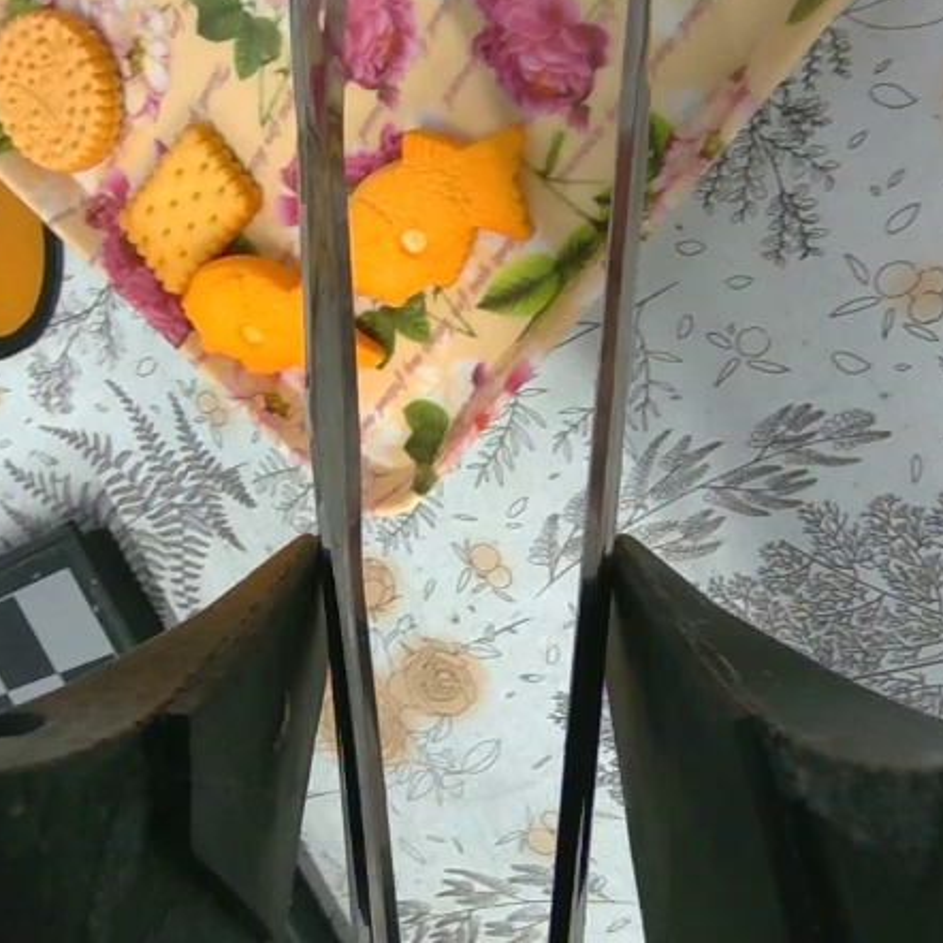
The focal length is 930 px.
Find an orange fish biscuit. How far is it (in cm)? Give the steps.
Location: (444, 195)
Edge pixels: (350, 222), (529, 211)
Size in the image = sqrt((529 - 350)^2 + (222 - 211)^2) = 179 px
Actual size ≈ 4.7 cm
Depth = focal length * actual size / size in the image = 930 * 4.7 / 179 = 24.4 cm
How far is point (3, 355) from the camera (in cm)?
34.4
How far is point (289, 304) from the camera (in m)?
0.27
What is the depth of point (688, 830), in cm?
9.2
